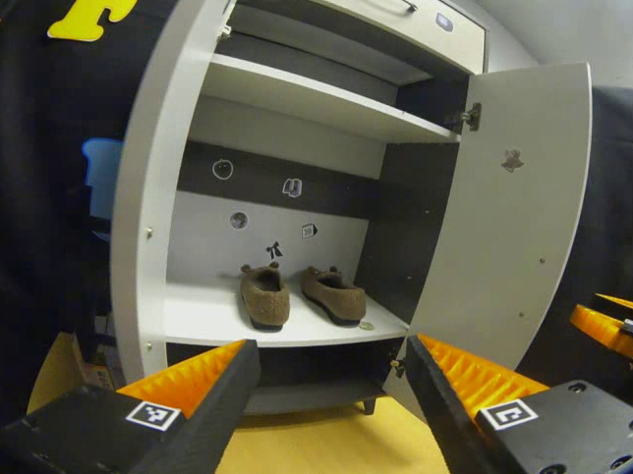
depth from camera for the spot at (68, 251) approx. 70.3 cm
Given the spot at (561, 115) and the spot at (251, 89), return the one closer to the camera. the spot at (561, 115)
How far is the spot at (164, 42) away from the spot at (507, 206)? approx. 48.3 cm
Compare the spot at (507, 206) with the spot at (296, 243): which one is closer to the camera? the spot at (507, 206)
